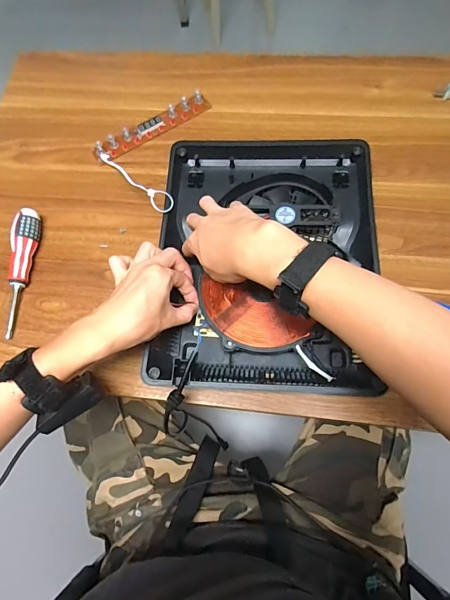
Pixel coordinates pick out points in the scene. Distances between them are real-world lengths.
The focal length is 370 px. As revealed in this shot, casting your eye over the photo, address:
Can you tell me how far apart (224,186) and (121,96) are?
30.8cm

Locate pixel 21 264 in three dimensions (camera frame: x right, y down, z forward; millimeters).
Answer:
(-286, -49, 518)

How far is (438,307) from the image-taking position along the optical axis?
0.849 ft

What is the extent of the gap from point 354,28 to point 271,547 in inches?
86.65

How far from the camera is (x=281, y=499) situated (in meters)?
0.54

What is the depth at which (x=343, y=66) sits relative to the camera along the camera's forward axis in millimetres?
637

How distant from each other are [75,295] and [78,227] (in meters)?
0.11

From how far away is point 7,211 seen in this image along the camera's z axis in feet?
1.88

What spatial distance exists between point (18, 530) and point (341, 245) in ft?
4.04

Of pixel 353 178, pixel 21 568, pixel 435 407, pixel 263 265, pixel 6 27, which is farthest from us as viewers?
pixel 6 27

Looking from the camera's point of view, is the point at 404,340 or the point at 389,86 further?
the point at 389,86

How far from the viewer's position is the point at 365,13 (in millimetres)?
1780

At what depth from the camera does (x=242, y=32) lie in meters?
1.91

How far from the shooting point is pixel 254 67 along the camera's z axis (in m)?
0.65

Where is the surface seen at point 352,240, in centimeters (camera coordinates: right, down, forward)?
(17.0, -8.0, 49.2)

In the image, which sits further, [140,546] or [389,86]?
[389,86]

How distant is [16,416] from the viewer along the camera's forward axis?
33.2cm

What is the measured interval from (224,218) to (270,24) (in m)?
1.96

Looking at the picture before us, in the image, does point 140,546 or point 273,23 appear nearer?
point 140,546

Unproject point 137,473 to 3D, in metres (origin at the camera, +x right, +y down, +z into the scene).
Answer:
(-0.136, 0.268, 0.573)

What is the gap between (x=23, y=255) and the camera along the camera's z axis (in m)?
0.52

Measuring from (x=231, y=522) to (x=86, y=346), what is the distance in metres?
0.36

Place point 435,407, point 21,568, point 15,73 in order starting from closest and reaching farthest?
point 435,407
point 15,73
point 21,568
